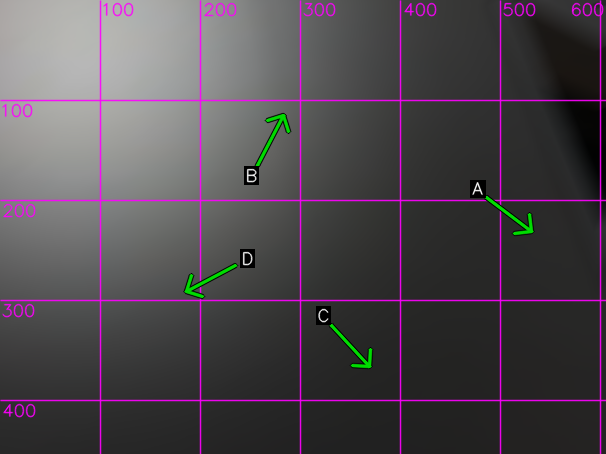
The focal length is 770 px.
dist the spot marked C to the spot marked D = 181 mm
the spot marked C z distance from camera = 664 mm
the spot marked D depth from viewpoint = 584 mm
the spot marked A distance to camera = 912 mm
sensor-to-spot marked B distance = 736 mm
